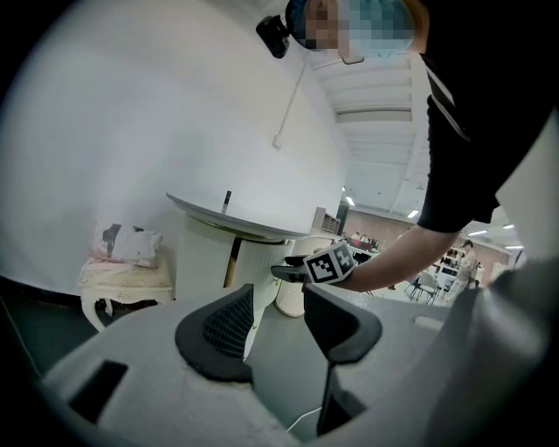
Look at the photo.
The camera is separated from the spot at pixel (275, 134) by 92.9 cm.
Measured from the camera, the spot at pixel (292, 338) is 73.1 cm away.
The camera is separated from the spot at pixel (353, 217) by 608.2 cm.
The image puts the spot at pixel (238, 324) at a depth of 8.9 cm.
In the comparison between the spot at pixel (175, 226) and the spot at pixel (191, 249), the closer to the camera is the spot at pixel (191, 249).
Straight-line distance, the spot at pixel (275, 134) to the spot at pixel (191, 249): 99.5 cm.
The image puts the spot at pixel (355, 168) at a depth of 327.1 cm.
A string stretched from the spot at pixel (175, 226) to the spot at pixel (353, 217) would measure 692.5 cm.
